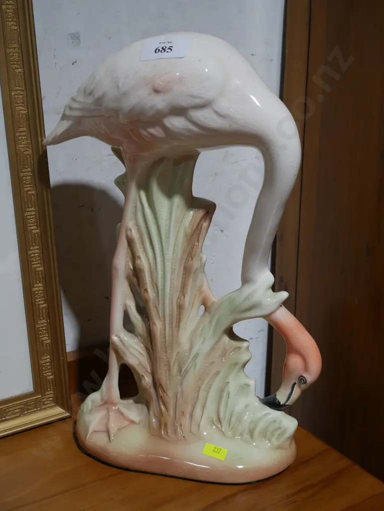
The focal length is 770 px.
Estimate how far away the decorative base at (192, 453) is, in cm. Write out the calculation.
Endpoints: (75, 439), (294, 459)
Real size ≈ 22.0 cm
Size in pixels = √((294 - 75)² + (459 - 439)²) = 220 px
Depth = focal length · real size / size in pixels = 770 · 22.0 / 220 = 77.0 cm
